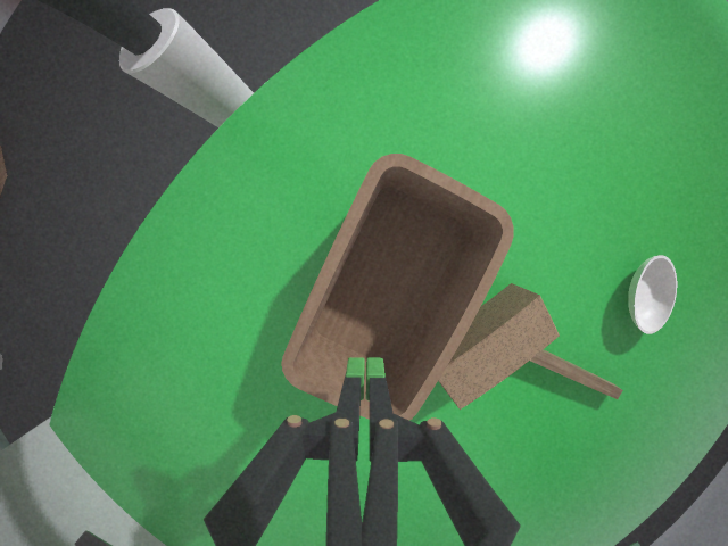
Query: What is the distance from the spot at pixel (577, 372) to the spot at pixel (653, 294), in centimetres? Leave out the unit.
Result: 14.6
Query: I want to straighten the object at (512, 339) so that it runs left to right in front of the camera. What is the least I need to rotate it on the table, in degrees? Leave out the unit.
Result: 36
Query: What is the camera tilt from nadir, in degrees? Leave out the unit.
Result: 8
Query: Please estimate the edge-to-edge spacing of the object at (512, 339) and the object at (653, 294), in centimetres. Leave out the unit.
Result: 11.9
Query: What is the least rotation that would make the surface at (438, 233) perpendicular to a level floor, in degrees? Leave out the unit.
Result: 90
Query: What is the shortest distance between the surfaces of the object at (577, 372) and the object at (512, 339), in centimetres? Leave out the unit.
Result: 0.5
